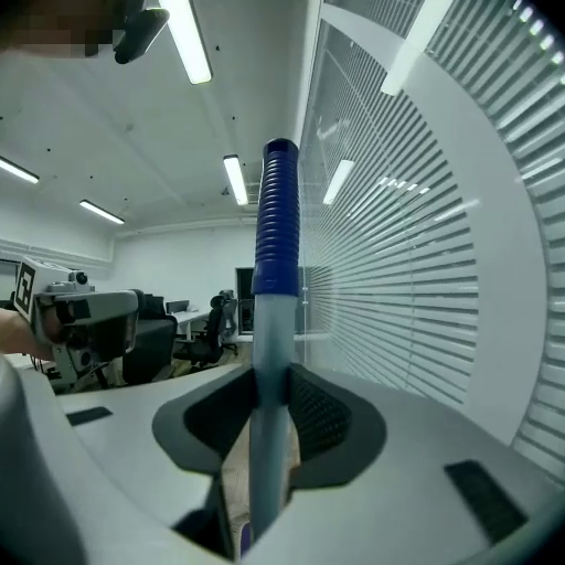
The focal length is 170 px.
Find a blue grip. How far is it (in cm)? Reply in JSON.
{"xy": [275, 275], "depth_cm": 10.0}
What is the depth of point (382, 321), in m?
0.374
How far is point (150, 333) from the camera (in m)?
1.184
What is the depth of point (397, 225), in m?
0.296
